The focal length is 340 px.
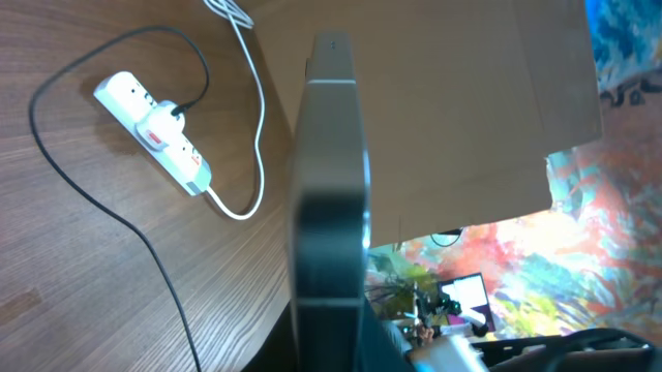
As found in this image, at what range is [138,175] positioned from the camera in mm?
464

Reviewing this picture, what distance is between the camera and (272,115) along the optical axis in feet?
3.00

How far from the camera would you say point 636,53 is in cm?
198.7

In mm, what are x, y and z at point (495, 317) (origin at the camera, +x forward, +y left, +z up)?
(2606, -1288, -1024)

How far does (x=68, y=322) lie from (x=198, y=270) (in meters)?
0.20

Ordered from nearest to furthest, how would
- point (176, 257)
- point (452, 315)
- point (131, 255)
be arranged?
point (131, 255)
point (176, 257)
point (452, 315)

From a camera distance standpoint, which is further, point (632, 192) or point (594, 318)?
point (594, 318)

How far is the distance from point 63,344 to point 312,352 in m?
0.40

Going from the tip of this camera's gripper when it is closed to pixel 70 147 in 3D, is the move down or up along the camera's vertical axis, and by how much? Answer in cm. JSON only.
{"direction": "up", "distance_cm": 8.0}

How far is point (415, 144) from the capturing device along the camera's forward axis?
0.95 metres

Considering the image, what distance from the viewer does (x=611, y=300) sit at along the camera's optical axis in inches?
95.07

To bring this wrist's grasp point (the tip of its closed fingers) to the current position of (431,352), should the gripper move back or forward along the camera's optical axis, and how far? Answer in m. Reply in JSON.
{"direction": "forward", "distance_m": 0.069}

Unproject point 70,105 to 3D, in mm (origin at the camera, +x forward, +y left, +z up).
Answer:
(398, 313, 98)

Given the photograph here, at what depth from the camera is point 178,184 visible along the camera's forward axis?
20.85 inches

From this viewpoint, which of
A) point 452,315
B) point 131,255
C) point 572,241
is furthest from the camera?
point 572,241

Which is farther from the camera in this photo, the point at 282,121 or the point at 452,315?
the point at 452,315

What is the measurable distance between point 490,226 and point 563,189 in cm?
53.3

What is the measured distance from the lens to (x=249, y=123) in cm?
78.8

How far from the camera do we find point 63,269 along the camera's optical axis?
13.68 inches

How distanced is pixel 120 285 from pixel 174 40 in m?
0.44

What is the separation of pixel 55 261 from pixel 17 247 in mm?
36

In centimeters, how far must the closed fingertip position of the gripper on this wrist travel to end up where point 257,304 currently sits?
59.8

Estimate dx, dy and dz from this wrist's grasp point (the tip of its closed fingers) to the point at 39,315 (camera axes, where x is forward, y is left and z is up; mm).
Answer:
(224, 280, -90)

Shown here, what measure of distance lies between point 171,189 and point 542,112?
2.921ft

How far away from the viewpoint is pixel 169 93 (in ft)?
1.84

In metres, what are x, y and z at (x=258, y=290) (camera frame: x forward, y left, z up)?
(0.658, 0.144, -0.204)
